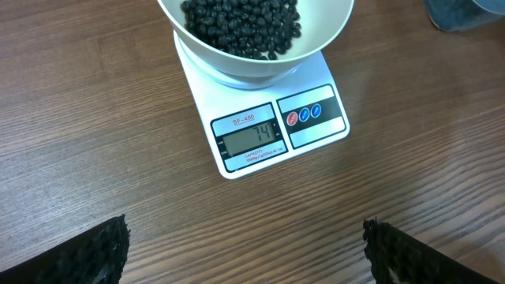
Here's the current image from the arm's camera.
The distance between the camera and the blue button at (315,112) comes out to 27.6 cm.
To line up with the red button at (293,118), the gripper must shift right.
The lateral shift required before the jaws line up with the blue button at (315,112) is 6.7 cm right.
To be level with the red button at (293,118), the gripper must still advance 18.4 cm.
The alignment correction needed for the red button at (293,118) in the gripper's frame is 4.3 cm right and 2.4 cm down.
